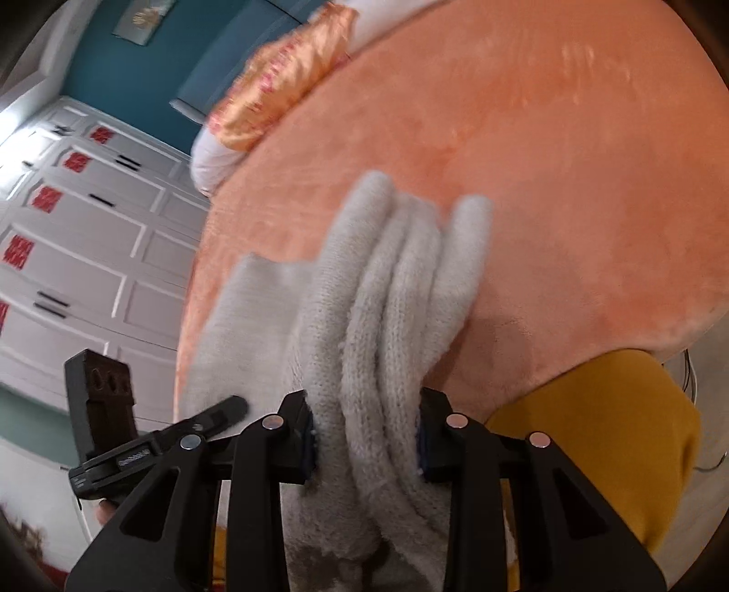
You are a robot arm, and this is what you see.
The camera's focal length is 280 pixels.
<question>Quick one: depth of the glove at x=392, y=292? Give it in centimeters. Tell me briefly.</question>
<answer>The glove at x=392, y=292 is at a depth of 11.8 cm.</answer>
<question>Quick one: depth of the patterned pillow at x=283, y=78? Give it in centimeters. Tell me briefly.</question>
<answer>The patterned pillow at x=283, y=78 is at a depth of 70.7 cm.</answer>
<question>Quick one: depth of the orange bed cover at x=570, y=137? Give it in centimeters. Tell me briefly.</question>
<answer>The orange bed cover at x=570, y=137 is at a depth of 17.6 cm.</answer>
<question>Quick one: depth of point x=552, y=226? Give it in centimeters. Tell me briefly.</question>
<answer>Point x=552, y=226 is at a depth of 17.7 cm.</answer>
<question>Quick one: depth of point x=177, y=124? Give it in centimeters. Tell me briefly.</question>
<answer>Point x=177, y=124 is at a depth of 147.1 cm.</answer>
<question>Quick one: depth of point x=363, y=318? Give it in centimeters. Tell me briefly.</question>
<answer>Point x=363, y=318 is at a depth of 11.0 cm.</answer>
